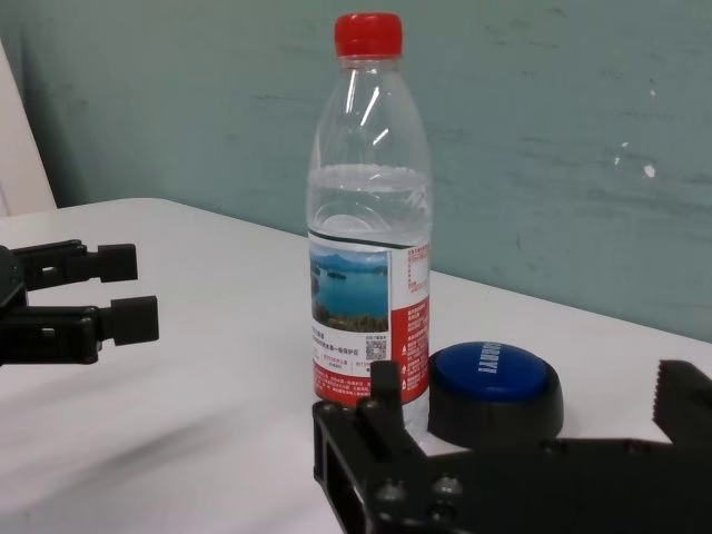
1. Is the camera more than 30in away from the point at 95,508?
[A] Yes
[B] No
[B] No
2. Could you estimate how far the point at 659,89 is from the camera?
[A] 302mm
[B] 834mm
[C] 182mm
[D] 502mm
[D] 502mm
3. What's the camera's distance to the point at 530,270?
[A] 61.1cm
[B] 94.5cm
[A] 61.1cm
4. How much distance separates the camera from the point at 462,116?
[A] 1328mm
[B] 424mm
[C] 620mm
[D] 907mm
[C] 620mm
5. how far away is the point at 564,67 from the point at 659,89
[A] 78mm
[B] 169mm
[A] 78mm
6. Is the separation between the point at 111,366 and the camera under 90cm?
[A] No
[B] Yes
[B] Yes
